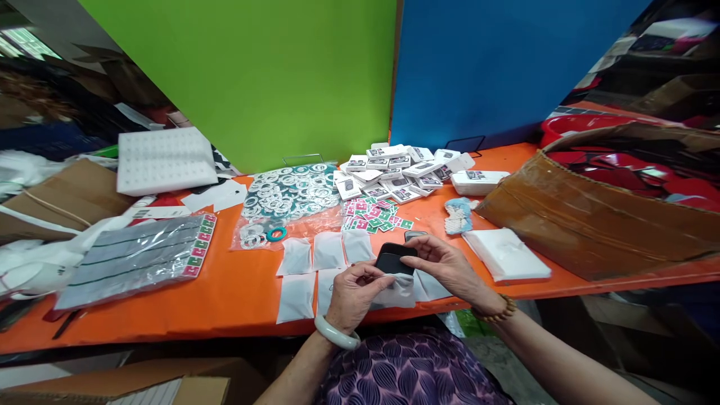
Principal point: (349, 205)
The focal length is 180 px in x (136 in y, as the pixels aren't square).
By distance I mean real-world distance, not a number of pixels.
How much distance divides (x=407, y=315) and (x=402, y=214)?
30.1 centimetres

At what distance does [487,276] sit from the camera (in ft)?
1.219

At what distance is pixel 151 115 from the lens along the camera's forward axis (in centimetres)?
161.5

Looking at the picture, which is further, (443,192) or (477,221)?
(443,192)

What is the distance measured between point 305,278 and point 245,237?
248mm

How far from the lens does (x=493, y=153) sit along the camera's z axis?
74.0cm

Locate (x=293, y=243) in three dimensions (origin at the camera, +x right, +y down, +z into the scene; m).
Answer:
(-0.144, 0.131, 0.459)

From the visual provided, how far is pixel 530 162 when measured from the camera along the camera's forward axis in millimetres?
325

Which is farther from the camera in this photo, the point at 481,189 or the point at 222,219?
the point at 222,219

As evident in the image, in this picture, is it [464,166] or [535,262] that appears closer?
[535,262]

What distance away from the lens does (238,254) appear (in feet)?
1.547

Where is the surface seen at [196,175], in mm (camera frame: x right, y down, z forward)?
(-578, -149, 675)

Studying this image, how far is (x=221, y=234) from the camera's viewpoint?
1.751 feet

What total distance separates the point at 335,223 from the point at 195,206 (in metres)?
0.549

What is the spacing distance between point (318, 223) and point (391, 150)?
38.8 cm

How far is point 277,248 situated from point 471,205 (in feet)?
1.826

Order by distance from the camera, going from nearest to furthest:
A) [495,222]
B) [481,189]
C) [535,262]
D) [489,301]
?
[489,301] → [535,262] → [495,222] → [481,189]

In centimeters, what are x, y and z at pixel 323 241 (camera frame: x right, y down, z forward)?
(-6.5, 12.3, 45.1)

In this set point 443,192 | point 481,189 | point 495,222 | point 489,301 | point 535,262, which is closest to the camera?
point 489,301

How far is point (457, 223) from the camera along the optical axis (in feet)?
1.526

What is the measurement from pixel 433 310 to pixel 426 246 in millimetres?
211

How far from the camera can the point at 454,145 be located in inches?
26.61

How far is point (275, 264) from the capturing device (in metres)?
0.440
